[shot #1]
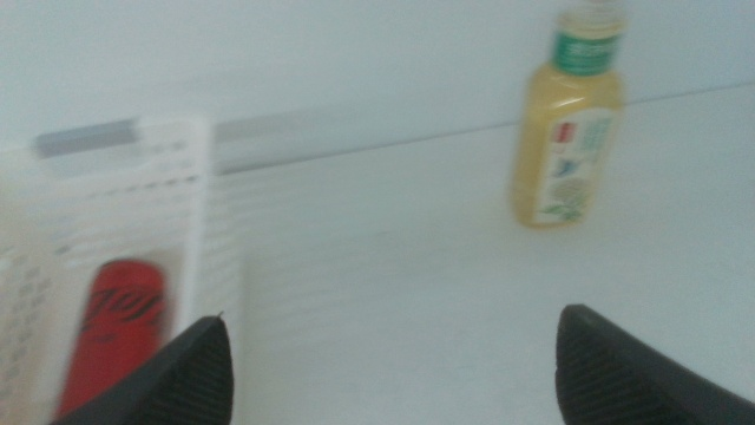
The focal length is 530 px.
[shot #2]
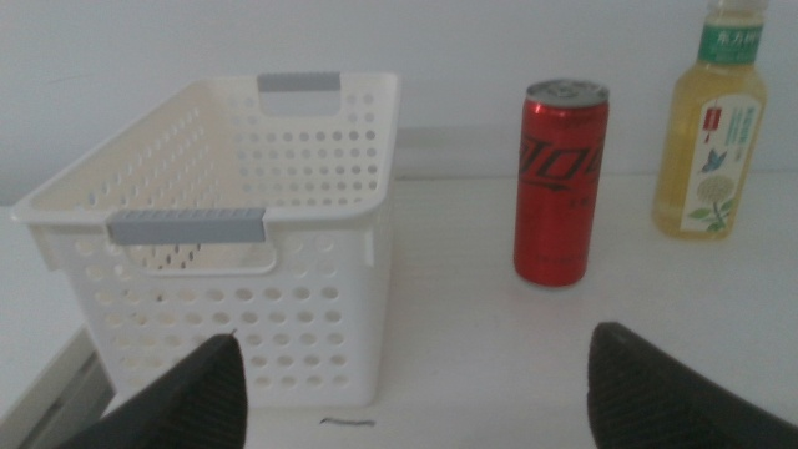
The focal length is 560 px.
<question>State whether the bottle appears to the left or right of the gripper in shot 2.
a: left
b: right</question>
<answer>b</answer>
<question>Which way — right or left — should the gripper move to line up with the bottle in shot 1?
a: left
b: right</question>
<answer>b</answer>
